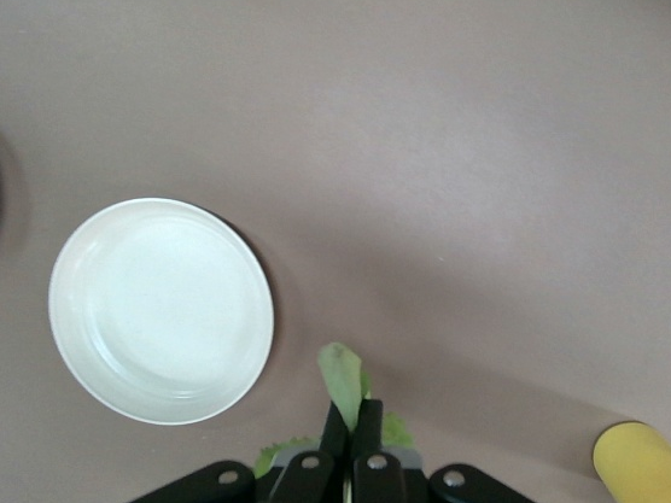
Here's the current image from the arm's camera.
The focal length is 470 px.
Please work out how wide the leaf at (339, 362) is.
Close to 1.3 centimetres.
